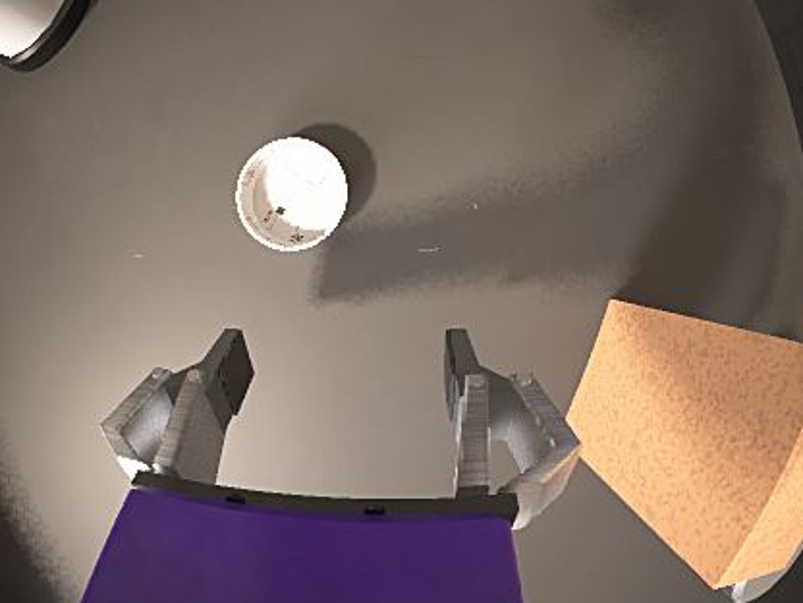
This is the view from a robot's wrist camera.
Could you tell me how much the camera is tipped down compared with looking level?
~81°
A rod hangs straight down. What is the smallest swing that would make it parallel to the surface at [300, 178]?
~90°
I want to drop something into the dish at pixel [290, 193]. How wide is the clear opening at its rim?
~4.8 cm
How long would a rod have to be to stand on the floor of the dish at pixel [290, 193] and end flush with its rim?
~1.3 cm
